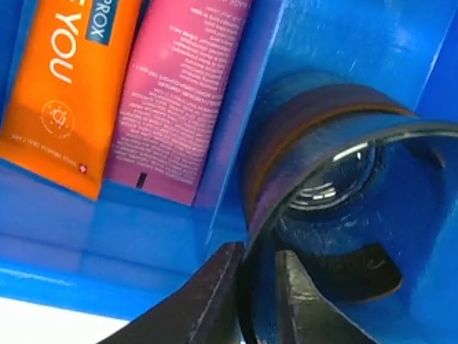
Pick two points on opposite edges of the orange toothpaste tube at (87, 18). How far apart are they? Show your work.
Actual size ≈ 3.2 cm
Endpoints: (37, 7), (134, 30)
Size in the image = √((134 - 37)² + (30 - 7)²) = 100 px
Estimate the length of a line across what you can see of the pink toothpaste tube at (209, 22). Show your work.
Actual size ≈ 3.2 cm
Endpoints: (151, 4), (242, 33)
Size in the image = √((242 - 151)² + (33 - 4)²) = 96 px
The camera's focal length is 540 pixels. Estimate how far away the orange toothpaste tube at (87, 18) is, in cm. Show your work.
Distance from the camera = focal length · actual size / size in the image = 540 · 3.2 / 100 = 17.3 cm
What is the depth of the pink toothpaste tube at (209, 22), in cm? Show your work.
Distance from the camera = focal length · actual size / size in the image = 540 · 3.2 / 96 = 18.0 cm
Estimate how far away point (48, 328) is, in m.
0.248
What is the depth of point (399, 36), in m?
0.224
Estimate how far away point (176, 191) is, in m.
0.213
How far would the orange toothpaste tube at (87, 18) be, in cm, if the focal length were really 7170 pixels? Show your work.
Distance from the camera = focal length · actual size / size in the image = 7170 · 3.2 / 100 = 229.4 cm
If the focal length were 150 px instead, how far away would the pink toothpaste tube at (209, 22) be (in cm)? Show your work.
Distance from the camera = focal length · actual size / size in the image = 150 · 3.2 / 96 = 5.0 cm
